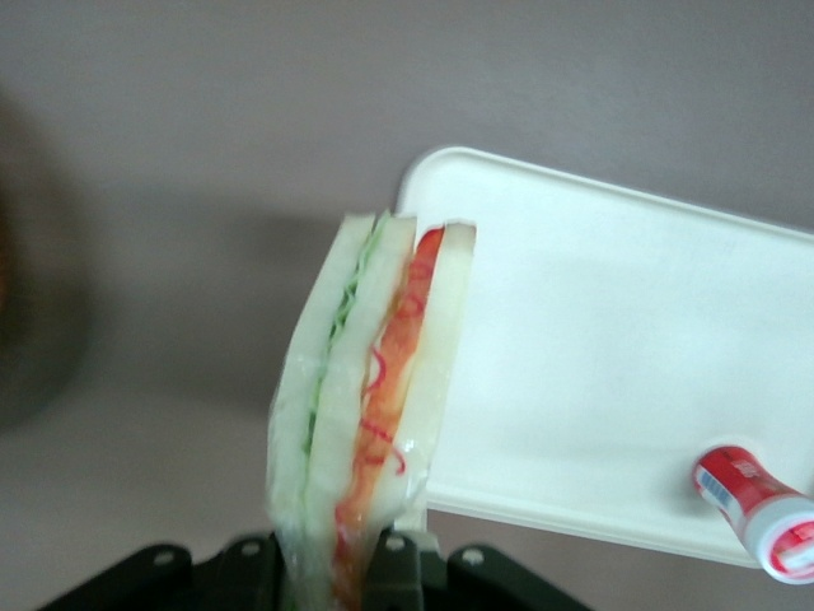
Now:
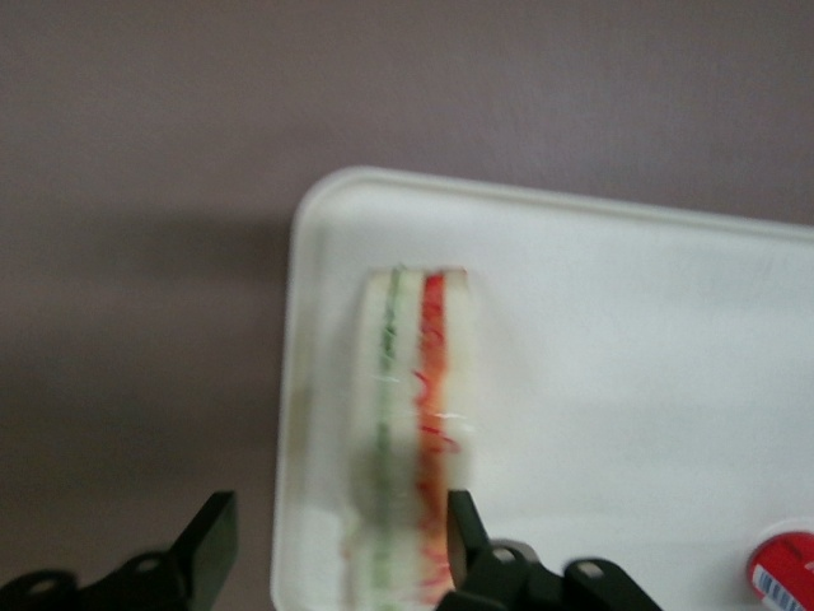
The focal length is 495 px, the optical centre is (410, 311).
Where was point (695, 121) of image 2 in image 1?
[693, 136]
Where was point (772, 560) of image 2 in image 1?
[712, 463]
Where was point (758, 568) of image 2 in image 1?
[701, 468]
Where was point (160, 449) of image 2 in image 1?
[273, 341]
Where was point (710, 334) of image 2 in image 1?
[687, 291]
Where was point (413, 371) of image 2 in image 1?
moved
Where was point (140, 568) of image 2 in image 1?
on the gripper
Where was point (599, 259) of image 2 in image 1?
[615, 228]
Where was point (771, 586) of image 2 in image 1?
[709, 481]
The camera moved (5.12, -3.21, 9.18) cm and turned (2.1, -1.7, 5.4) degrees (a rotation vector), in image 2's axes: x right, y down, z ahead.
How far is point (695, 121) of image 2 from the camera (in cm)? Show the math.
In image 1: (693, 136)
Lens distortion: small
With the camera's turn undone = (693, 136) rotated by (-2.1, 1.7, -5.4) degrees = (692, 127)
Disparity in y = 127 - 121 = 6 px, too small to triangulate
Estimated depth: about 22.7 cm
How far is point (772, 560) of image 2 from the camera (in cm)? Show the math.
In image 1: (712, 463)
Lens distortion: small
With the camera's turn undone = (712, 463) rotated by (-2.1, 1.7, -5.4) degrees = (750, 455)
Disparity in y = 455 - 560 = -105 px
Pixels from centre = 455 - 311 = 144 px
Depth = (focal length * move down - pixels from centre * move ahead) / disparity = (495 * (-3.21) - 144 * 9.18) / (-105) = (-1588.95 - 1321.92) / (-105) = -2910.87 / (-105) = 27.7 cm
